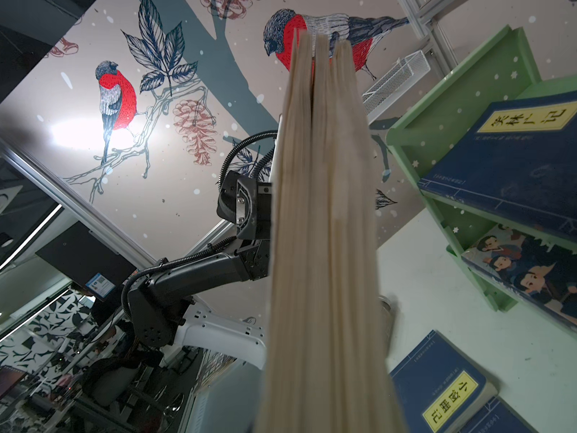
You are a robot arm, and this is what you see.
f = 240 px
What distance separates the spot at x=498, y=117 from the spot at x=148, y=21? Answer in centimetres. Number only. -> 77.0
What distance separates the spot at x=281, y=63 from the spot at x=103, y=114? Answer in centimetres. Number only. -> 48.8
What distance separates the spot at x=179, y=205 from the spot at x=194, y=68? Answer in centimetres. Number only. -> 35.6
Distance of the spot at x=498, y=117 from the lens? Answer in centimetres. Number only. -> 26.2
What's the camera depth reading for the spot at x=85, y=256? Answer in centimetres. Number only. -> 81.4
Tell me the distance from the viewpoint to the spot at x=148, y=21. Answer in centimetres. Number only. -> 62.0
